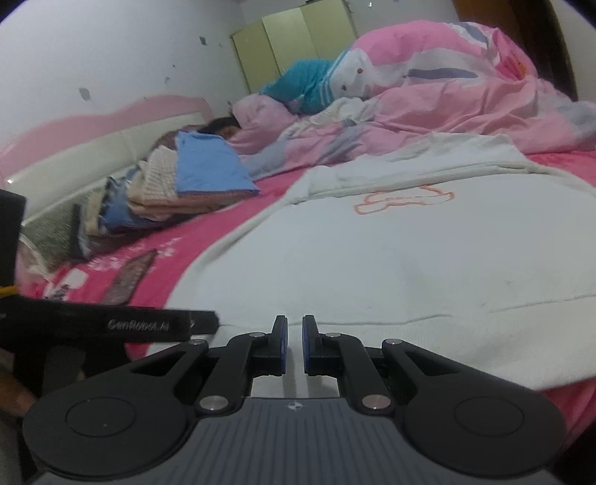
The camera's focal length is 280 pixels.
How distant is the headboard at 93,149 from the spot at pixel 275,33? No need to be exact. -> 1755 millimetres
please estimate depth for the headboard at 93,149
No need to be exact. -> 908 millimetres
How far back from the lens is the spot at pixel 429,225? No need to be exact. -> 261 millimetres
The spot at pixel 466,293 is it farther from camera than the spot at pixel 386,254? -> no
